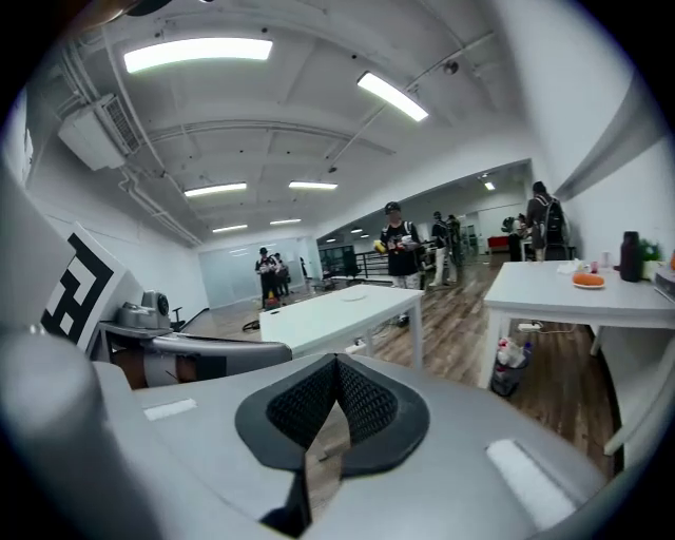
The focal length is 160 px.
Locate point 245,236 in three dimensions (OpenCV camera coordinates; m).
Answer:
(-3.348, -1.303, 5.294)

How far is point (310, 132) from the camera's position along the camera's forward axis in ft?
7.210

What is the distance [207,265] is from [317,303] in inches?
227.07

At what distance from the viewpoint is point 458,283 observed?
278.6 cm

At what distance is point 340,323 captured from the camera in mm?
618

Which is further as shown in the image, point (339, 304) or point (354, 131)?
point (354, 131)

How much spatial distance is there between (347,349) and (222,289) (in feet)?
17.477

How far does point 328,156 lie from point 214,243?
4.698m

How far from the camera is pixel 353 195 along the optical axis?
463.5cm

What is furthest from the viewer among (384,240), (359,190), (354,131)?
(359,190)

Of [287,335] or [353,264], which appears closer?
[287,335]

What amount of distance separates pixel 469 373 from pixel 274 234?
20.751 feet

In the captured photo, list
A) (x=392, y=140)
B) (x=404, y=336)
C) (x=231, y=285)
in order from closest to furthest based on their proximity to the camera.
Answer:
(x=404, y=336)
(x=392, y=140)
(x=231, y=285)

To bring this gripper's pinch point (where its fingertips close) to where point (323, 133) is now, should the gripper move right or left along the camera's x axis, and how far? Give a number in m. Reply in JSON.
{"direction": "left", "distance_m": 0.236}

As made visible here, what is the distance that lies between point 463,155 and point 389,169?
1.749 meters

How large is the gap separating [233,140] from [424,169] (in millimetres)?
3746

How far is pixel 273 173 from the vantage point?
3.448 metres

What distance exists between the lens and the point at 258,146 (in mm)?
2416

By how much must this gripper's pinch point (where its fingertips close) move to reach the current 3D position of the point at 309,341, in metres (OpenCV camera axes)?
(-0.085, 0.177, 0.400)

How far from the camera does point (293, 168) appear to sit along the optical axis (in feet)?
11.341

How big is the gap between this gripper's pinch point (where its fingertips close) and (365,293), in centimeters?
87.1

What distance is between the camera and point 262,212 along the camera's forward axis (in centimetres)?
553.0

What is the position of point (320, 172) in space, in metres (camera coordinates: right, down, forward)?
(-0.458, -2.689, 3.874)

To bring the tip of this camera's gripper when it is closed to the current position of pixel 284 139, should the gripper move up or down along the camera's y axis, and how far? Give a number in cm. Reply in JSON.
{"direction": "up", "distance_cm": 259.3}

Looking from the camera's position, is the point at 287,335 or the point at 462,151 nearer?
the point at 287,335

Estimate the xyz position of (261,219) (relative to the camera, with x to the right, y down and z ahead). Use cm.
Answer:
(-286.0, -197.9, 552.6)

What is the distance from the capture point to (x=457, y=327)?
1.457m
